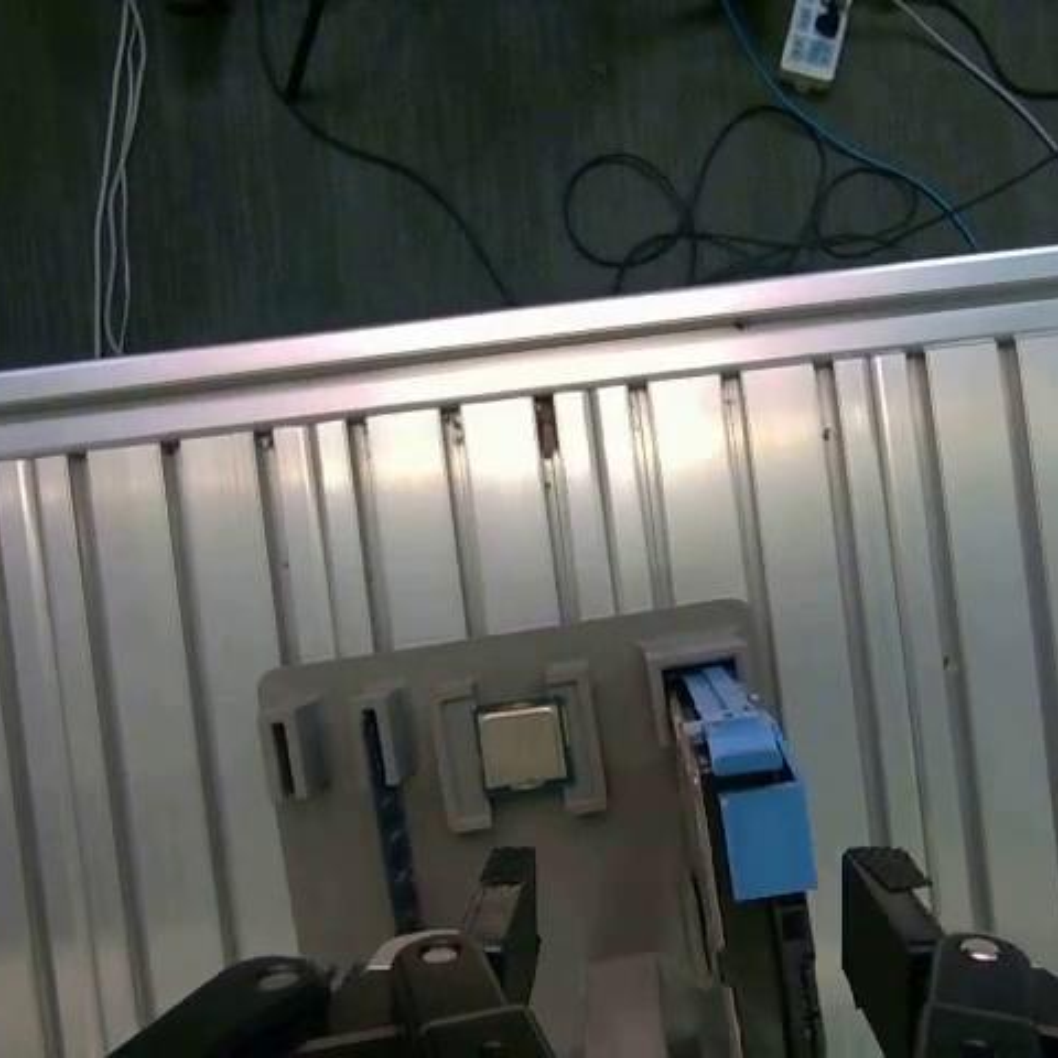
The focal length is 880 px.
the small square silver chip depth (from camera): 348 millimetres
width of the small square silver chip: 32 millimetres
